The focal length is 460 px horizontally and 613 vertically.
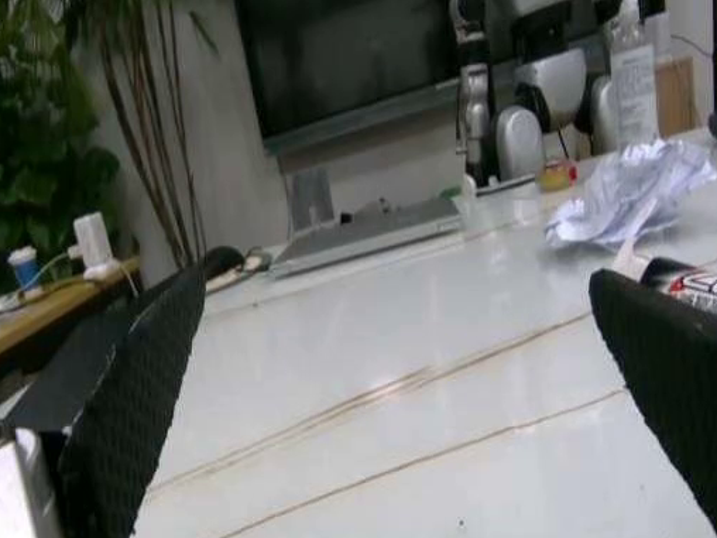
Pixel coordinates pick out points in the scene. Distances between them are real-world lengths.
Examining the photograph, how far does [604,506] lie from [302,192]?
1922 mm

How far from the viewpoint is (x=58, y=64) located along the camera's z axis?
1913mm

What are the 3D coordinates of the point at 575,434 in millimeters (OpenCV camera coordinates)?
(125, 72, 265)

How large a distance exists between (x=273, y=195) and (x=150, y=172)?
0.676 meters

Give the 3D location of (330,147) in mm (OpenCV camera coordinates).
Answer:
(-154, -503, 2526)

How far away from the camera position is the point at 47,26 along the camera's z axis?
6.236ft

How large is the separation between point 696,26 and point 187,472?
2.548 meters

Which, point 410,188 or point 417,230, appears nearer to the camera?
point 417,230

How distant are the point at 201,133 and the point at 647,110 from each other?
2386 mm

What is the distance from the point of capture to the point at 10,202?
217.3cm

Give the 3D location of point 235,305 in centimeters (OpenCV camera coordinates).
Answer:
(-18.4, 4.1, 67.6)

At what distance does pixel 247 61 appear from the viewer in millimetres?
2380

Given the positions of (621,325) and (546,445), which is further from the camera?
(546,445)

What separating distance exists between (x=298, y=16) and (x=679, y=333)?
2.437 metres

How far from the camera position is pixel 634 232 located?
452 mm

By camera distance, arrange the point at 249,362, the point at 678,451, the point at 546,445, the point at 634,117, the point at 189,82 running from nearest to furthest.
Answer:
the point at 678,451, the point at 546,445, the point at 249,362, the point at 634,117, the point at 189,82

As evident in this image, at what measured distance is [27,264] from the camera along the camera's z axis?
63.27 inches

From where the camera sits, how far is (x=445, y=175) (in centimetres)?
248.8

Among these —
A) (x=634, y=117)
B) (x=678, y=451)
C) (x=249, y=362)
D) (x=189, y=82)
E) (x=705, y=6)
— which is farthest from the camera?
(x=189, y=82)

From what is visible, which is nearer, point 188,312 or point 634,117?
point 188,312

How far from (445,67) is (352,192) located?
70.0 centimetres

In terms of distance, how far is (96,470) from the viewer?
0.238 feet

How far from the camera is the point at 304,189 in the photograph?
81.84 inches
